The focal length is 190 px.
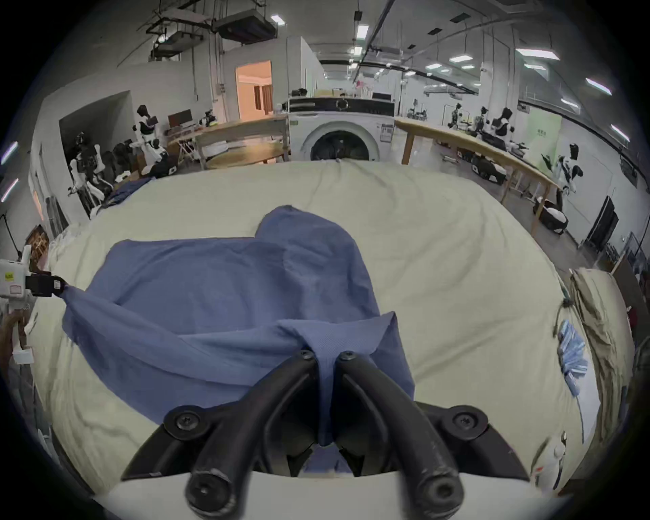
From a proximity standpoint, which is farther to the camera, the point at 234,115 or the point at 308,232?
the point at 234,115

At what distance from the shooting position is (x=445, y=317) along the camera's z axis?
220 mm

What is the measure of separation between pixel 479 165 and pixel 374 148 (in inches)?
126.97

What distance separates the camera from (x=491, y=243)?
1.097ft

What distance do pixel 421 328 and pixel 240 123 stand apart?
1375 millimetres

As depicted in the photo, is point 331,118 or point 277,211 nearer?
point 277,211

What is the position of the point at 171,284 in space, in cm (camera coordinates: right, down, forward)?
(-24.3, 3.8, 24.2)

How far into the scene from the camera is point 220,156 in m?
1.415

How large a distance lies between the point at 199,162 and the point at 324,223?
13.332 ft

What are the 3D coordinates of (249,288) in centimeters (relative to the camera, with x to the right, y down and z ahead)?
(-9.9, 3.8, 23.8)

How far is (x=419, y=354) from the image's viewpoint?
189 millimetres

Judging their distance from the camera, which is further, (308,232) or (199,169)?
(199,169)

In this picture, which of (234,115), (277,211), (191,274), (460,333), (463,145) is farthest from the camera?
(234,115)

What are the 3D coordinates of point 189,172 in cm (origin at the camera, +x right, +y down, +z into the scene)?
(-234.0, -151.8, 257.6)

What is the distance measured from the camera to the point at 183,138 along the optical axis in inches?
37.95

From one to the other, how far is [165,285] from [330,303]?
0.866ft

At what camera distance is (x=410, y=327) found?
0.214m

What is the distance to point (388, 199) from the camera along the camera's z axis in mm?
439

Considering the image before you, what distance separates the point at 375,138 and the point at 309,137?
1.219 feet

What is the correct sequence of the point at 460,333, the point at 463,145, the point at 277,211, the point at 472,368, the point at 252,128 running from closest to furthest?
the point at 472,368, the point at 460,333, the point at 277,211, the point at 463,145, the point at 252,128

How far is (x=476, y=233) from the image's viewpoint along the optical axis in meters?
0.358

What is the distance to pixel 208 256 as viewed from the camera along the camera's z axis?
283 mm

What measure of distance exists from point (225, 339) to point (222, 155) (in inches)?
73.61
